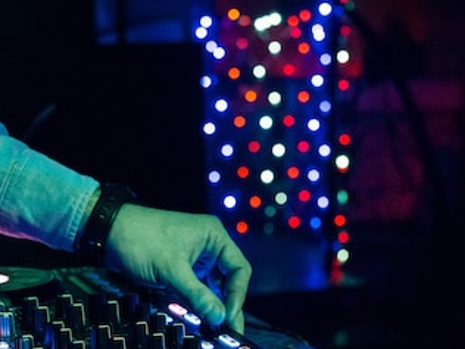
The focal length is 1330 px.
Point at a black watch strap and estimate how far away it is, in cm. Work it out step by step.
Pixel: (102, 223)
Edge pixels: (84, 262), (119, 184)
Span in pixels = √((119 - 84)² + (262 - 184)²) = 85 px
Real span ≈ 7.5 cm
Depth = focal length × real span / span in pixels = 1330 × 7.5 / 85 = 117.4 cm
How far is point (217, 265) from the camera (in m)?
1.200
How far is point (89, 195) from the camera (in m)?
1.168
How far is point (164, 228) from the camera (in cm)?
115.7
